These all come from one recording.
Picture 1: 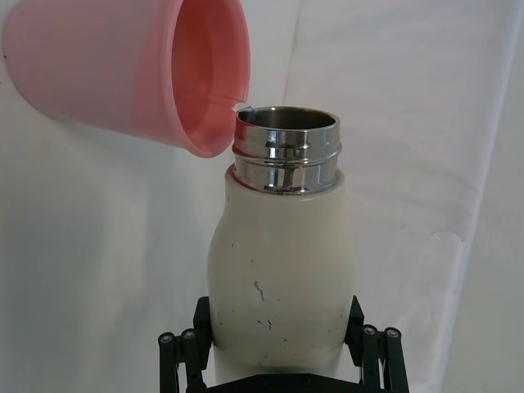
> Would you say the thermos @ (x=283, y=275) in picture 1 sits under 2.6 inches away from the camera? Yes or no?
No
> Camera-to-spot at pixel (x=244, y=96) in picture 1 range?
Roughly 6.1 inches
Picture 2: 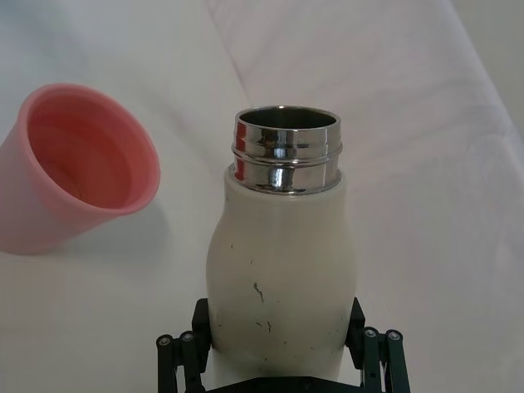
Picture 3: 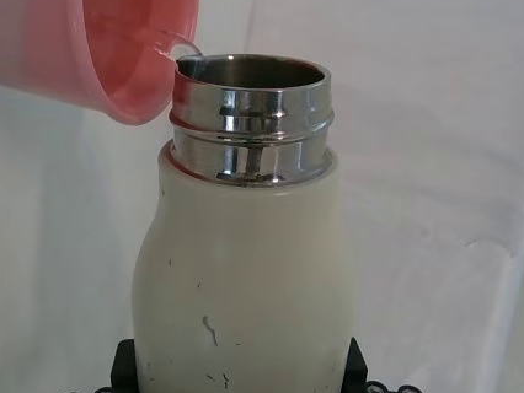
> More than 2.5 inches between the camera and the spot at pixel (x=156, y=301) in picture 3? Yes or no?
Yes
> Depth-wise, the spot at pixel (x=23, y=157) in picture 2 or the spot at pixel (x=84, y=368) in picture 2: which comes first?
The spot at pixel (x=23, y=157) in picture 2
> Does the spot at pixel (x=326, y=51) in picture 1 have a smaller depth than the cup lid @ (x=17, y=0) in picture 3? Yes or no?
No
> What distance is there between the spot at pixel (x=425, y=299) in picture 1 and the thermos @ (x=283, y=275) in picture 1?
Roughly 15.6 inches
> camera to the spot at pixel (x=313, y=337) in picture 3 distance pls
Roughly 5.4 inches
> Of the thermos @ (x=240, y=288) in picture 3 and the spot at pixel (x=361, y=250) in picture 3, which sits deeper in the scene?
The spot at pixel (x=361, y=250) in picture 3
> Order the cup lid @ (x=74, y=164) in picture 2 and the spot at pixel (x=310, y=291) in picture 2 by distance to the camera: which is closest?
The spot at pixel (x=310, y=291) in picture 2
